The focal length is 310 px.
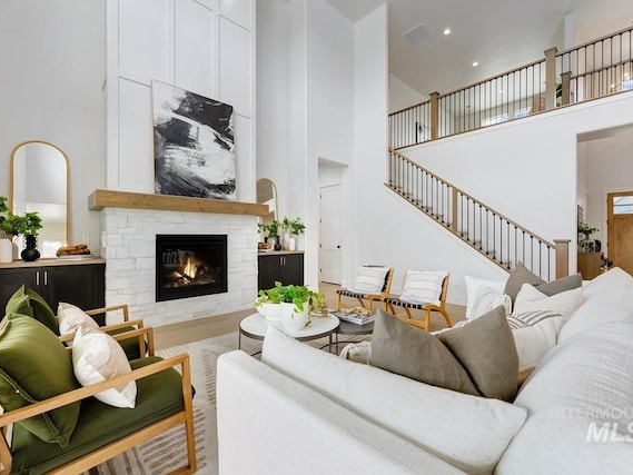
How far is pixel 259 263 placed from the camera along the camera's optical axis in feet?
16.4

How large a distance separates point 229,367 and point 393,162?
637 centimetres

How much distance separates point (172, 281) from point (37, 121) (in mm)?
2362

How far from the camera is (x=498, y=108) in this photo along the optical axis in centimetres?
957

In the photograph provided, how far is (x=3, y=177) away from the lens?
137 inches

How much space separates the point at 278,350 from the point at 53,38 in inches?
191

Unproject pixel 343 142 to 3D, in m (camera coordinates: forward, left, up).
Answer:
(6.38, -0.57, 1.98)

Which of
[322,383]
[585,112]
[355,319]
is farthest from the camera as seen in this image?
[585,112]

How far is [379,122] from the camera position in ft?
20.3

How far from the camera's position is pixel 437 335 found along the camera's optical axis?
40.5 inches

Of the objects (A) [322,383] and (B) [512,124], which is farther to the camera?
(B) [512,124]

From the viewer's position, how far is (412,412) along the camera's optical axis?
690 mm

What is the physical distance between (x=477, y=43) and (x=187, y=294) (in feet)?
26.7

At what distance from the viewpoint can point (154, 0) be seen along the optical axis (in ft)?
13.2

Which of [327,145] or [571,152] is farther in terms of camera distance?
[327,145]

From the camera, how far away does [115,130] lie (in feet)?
12.3

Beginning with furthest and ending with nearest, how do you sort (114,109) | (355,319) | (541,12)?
(541,12)
(114,109)
(355,319)

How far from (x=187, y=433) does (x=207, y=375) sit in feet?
3.44

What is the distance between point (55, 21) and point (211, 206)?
2743mm

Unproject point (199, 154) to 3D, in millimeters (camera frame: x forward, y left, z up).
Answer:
(4328, 1615, 1160)

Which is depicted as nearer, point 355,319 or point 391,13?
point 355,319

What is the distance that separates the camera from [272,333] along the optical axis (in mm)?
1123

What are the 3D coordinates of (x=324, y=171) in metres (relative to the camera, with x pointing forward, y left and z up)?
(7.08, -0.20, 1.52)
